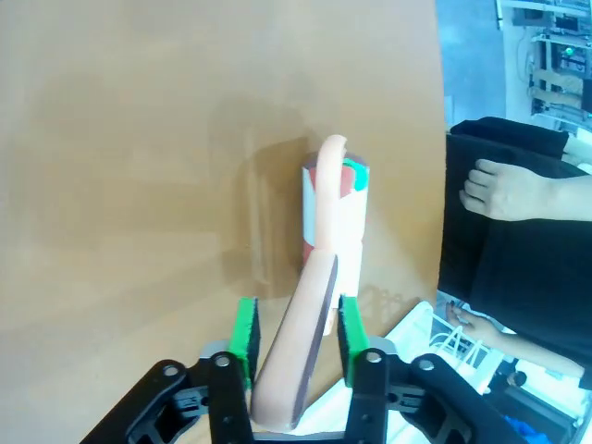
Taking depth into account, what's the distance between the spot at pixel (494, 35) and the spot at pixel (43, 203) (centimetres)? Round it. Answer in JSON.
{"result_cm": 307}
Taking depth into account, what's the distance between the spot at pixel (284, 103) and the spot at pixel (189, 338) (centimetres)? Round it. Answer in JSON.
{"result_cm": 17}
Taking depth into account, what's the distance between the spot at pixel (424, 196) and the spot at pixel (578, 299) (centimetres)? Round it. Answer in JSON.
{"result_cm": 38}
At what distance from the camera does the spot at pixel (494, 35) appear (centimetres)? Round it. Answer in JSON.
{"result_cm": 210}
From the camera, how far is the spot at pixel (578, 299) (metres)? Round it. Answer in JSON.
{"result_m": 0.41}
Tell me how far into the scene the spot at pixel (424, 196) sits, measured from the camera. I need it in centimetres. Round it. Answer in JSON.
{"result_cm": 35}
